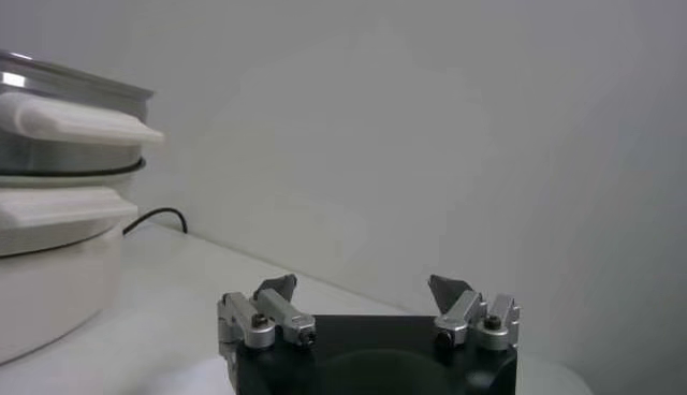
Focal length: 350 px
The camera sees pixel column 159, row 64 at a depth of 59.3 centimetres.
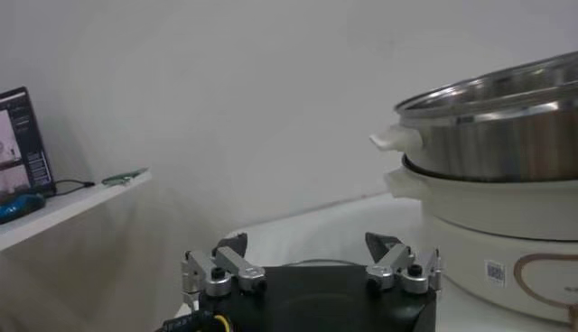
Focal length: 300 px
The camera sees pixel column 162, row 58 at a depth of 67.6 centimetres.
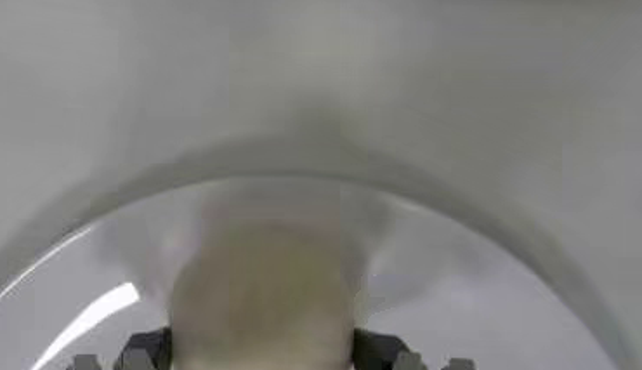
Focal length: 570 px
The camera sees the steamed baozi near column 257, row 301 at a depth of 22.1 centimetres.
